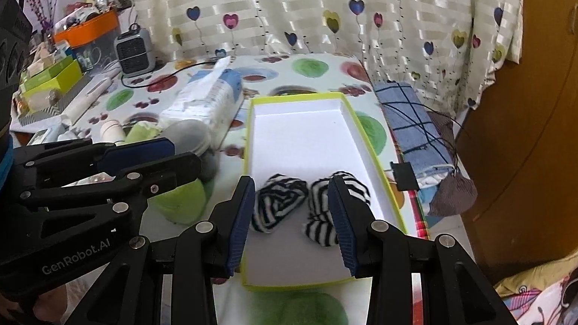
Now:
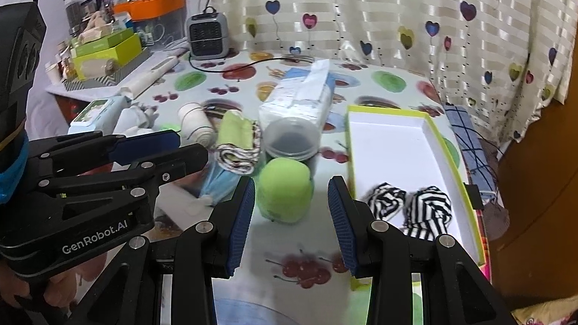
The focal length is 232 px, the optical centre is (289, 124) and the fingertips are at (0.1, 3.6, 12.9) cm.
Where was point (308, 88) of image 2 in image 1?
[200, 88]
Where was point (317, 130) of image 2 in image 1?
[211, 129]
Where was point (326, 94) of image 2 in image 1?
[225, 91]
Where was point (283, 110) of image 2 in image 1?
[179, 114]
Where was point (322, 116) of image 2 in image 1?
[220, 114]
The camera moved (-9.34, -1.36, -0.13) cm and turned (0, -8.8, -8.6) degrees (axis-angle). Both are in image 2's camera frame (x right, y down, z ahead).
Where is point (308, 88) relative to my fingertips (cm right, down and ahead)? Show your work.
Match in image 1: (200, 88)
Lens distortion: too large to triangulate
Depth by eye ≈ 31.8 cm
Right of the camera = (x − centre x) × depth ÷ focal length = (308 − 289) × 31.8 ÷ 232 = 2.6 cm
Down from the camera = (y − centre y) × depth ÷ focal length = (88 − 124) × 31.8 ÷ 232 = -4.9 cm
From the fingertips = (right, down, depth) − fingertips = (2.6, -4.9, 31.8) − (0.1, 3.6, 12.9) = (2.5, -8.5, 18.9) cm
Would closing now pinch that exact spot? no
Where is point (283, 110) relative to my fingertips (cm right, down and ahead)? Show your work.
Match in image 1: (179, 114)
Lens distortion: too large to triangulate
Depth by eye ≈ 31.5 cm
Right of the camera = (x − centre x) × depth ÷ focal length = (283 − 289) × 31.5 ÷ 232 = -0.8 cm
Down from the camera = (y − centre y) × depth ÷ focal length = (110 − 124) × 31.5 ÷ 232 = -1.9 cm
From the fingertips = (right, down, depth) − fingertips = (-0.8, -1.9, 31.5) − (0.1, 3.6, 12.9) = (-0.9, -5.5, 18.6) cm
Would closing now pinch that exact spot? no
